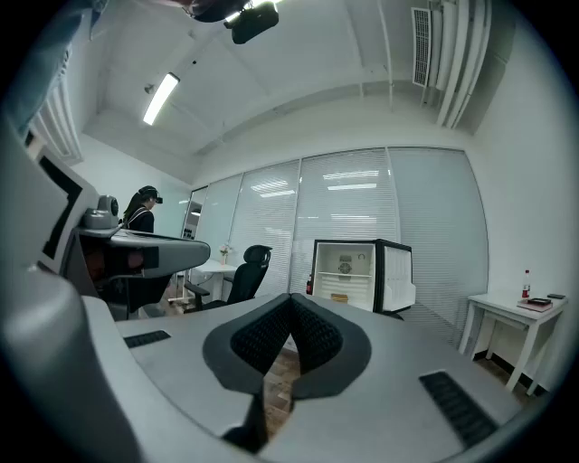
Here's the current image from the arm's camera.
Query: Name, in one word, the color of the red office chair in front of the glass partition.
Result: Black
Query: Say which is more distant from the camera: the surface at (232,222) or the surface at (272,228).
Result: surface at (232,222)
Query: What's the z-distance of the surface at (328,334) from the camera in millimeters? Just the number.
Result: 64
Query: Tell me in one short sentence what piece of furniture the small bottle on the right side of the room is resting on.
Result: The bottle is on a small white table.
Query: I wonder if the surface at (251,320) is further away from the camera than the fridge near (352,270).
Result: No.
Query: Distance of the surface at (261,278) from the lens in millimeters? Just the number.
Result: 1236
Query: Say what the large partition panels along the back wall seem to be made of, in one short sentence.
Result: The partition panels seem to be made of glass.
